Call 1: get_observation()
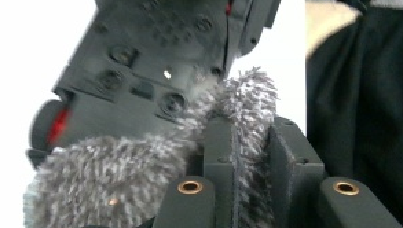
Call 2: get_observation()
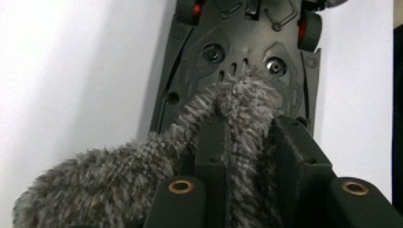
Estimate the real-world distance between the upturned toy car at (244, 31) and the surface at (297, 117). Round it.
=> 5 cm
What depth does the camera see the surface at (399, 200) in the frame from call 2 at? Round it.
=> 22 cm
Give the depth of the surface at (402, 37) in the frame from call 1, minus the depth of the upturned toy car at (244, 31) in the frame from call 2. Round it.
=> 13 cm
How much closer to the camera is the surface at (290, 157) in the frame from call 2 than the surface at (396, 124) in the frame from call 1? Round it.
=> 13 cm
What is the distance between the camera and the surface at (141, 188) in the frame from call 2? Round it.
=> 9 cm
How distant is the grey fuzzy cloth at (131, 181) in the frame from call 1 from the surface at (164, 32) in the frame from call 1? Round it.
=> 8 cm
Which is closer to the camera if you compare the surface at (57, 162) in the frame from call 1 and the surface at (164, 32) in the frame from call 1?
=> the surface at (57, 162) in the frame from call 1
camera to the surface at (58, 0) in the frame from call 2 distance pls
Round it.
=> 16 cm
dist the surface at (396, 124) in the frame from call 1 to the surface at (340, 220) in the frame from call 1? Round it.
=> 19 cm
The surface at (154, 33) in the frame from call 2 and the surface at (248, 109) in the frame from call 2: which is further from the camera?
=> the surface at (154, 33) in the frame from call 2
